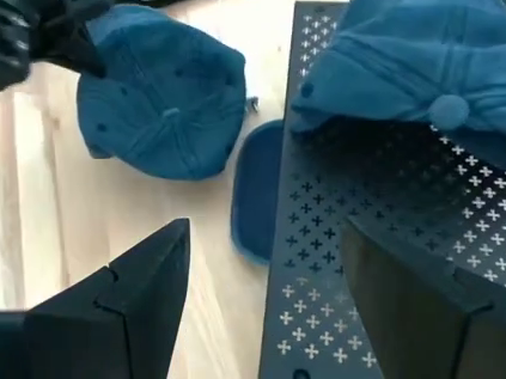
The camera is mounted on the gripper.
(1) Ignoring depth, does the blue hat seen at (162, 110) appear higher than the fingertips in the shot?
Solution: Yes
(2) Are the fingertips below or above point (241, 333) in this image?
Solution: Above
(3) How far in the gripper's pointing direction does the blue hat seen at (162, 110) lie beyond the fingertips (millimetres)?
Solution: About 278 millimetres
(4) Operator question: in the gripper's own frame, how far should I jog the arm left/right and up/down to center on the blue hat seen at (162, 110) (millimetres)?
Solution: Left: 75 millimetres; down: 26 millimetres
